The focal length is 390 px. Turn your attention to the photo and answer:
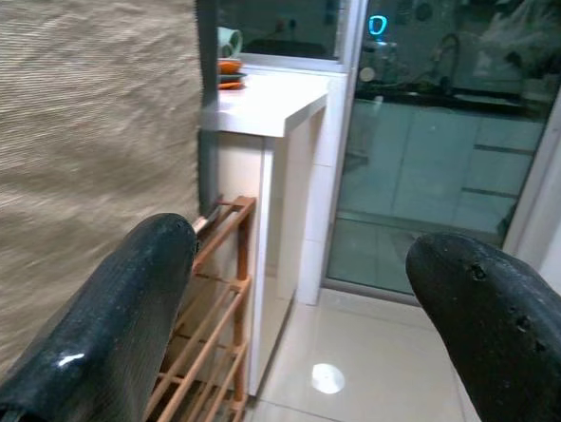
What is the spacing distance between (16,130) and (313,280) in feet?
3.277

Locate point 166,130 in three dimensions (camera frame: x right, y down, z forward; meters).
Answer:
(-0.120, -0.084, 0.399)

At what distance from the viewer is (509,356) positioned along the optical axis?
6.7cm

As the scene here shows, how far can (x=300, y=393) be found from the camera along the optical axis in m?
0.979

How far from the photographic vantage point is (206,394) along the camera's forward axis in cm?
74.3

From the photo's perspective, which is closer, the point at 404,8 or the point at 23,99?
the point at 23,99

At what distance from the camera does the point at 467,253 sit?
0.081 meters

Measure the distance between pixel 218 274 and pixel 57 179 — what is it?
435mm

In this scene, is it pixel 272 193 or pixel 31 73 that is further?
pixel 272 193

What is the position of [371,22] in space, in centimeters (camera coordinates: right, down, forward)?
(24.7, -51.2, 103.9)

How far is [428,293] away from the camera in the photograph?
9.3 centimetres

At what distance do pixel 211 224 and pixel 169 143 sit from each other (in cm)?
20.4

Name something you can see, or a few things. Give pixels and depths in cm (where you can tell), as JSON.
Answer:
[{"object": "white counter", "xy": [265, 100]}, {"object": "cloth", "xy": [76, 166], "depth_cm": 29.0}]

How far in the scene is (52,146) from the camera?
26.7 cm

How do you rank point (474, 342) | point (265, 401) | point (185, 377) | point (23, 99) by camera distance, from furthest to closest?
point (265, 401) > point (185, 377) > point (23, 99) > point (474, 342)

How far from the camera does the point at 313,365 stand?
1.044 meters

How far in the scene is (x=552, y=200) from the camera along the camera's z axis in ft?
3.257

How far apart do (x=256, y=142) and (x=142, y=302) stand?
63.9cm
